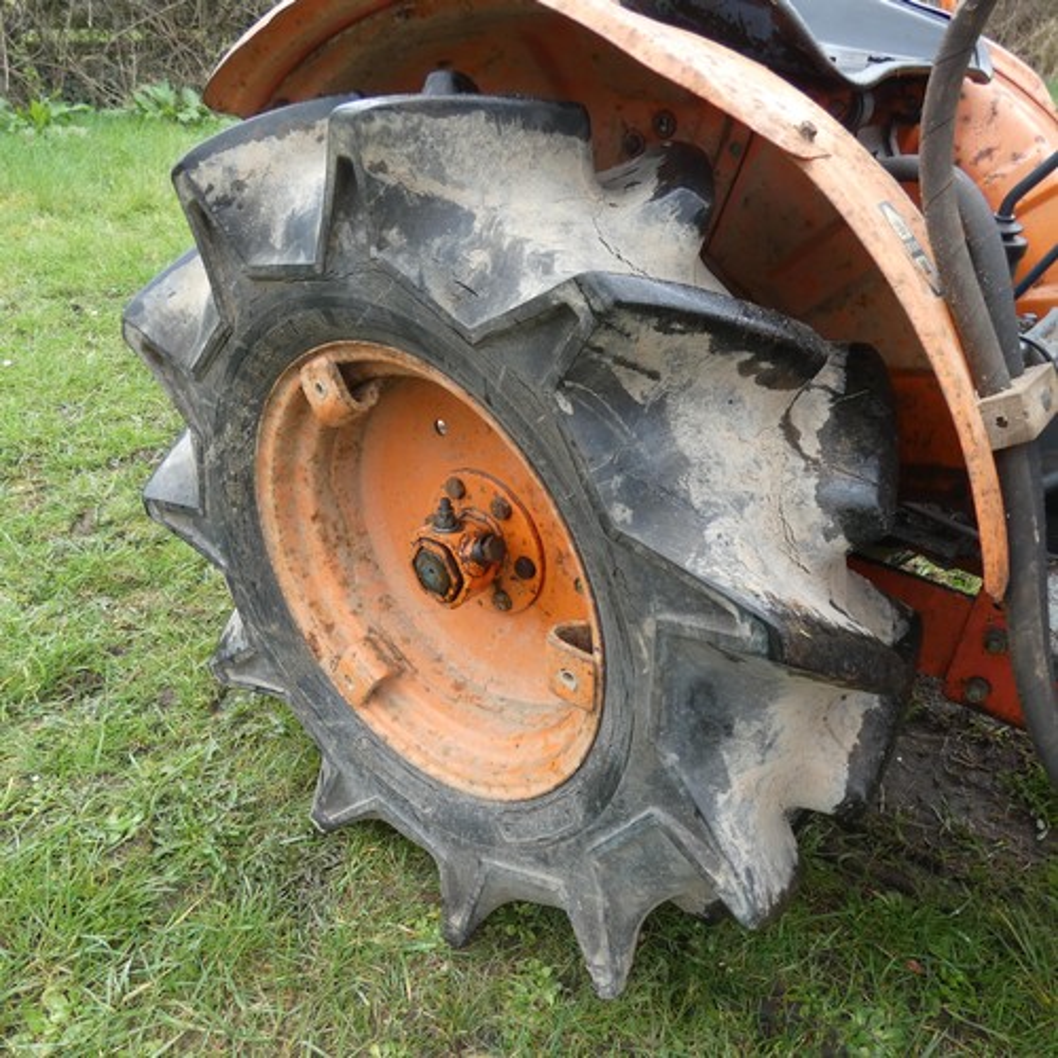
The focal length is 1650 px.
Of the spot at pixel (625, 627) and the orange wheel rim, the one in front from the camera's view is the spot at pixel (625, 627).
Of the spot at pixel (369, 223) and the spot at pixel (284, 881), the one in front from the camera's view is the spot at pixel (369, 223).
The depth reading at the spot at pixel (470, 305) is 1.35 m.
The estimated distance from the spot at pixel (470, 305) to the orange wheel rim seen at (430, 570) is 0.37 m.
